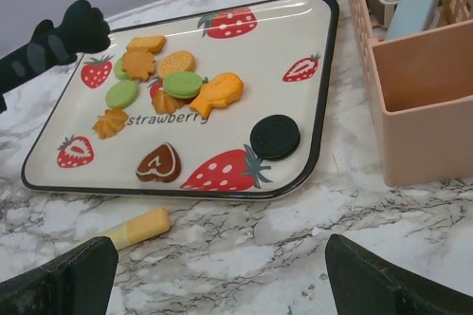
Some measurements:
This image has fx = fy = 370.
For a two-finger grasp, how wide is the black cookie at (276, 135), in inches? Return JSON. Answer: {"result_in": 1.8}
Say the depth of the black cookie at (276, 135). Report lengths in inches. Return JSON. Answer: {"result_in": 13.2}
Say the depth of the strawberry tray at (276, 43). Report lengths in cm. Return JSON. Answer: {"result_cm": 41.6}
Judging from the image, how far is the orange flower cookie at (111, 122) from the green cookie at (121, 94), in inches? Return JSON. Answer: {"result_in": 1.7}
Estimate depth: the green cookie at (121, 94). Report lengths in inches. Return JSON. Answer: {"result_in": 18.1}
